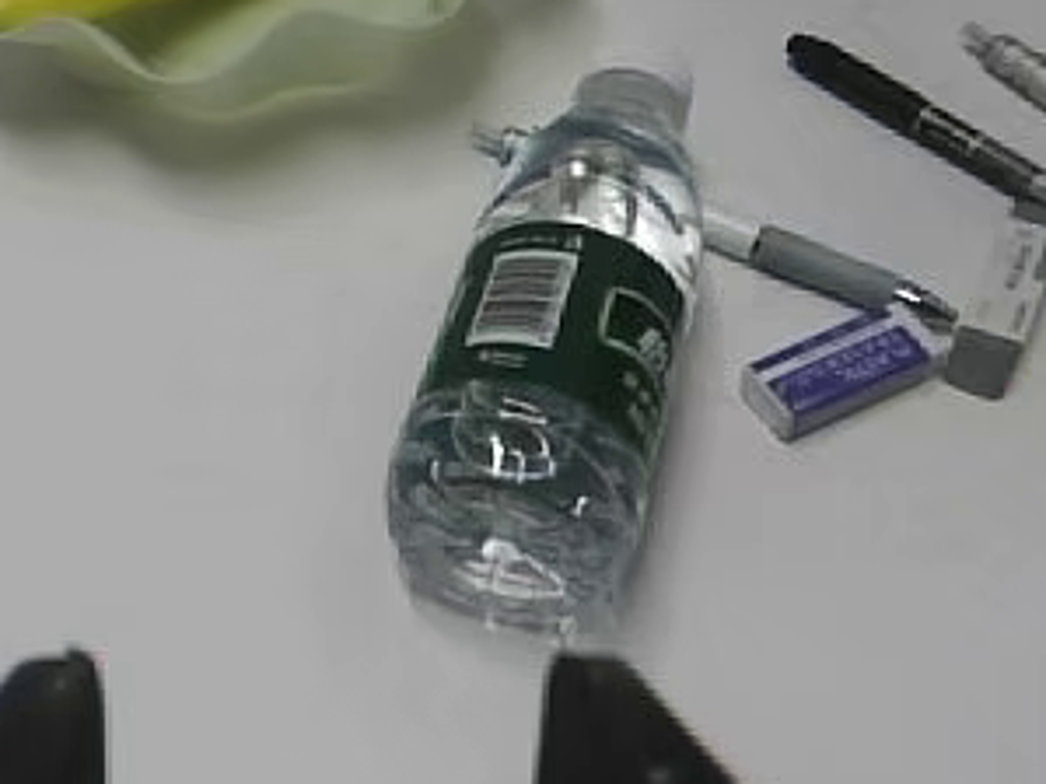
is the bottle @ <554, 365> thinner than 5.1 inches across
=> yes
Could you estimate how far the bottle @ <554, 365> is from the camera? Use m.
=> 0.386 meters
